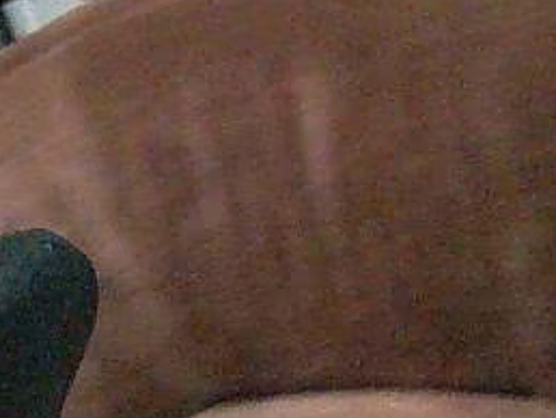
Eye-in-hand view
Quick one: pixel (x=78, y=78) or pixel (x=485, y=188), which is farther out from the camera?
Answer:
Pixel (x=78, y=78).
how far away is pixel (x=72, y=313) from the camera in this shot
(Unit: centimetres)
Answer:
9.2 cm.
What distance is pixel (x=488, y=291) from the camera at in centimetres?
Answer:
65.6 cm.
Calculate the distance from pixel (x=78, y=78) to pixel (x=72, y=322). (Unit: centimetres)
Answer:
66.4 cm.
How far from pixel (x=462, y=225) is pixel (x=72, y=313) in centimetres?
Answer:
58.0 cm.
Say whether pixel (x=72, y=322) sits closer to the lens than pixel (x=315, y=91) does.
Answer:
Yes.
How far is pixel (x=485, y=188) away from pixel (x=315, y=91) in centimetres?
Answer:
15.1 cm.
